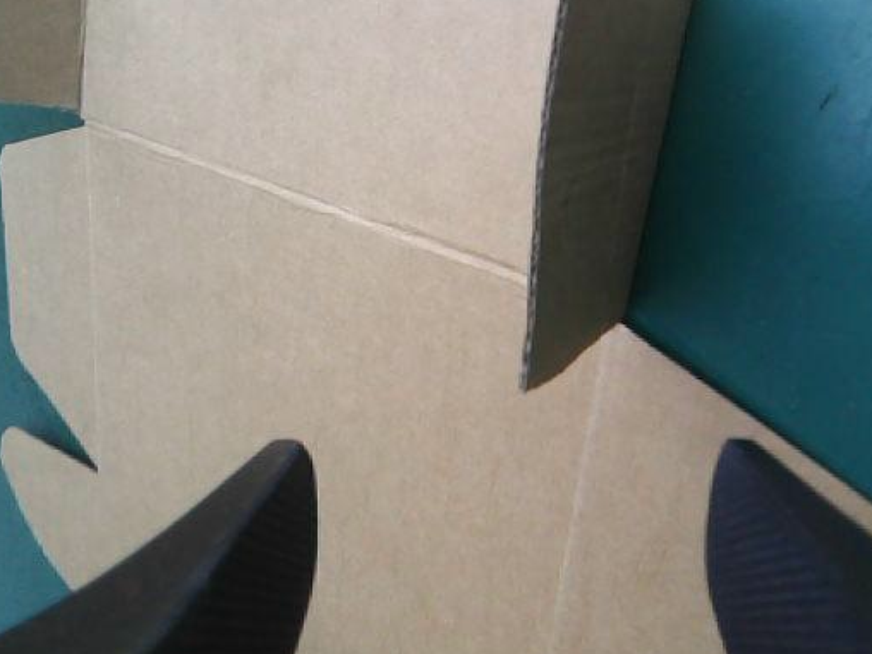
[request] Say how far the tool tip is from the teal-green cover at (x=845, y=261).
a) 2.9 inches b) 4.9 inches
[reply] b) 4.9 inches
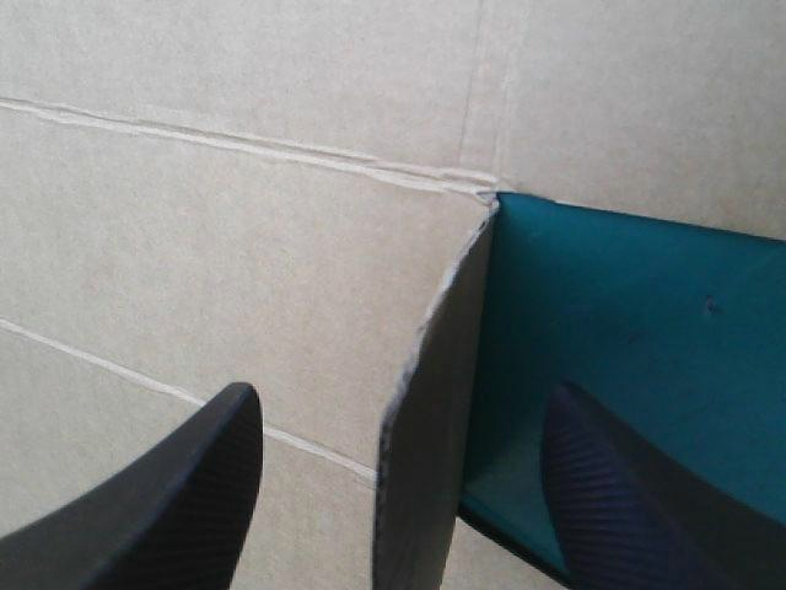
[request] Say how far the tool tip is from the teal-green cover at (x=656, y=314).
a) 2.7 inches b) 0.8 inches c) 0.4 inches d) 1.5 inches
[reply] a) 2.7 inches
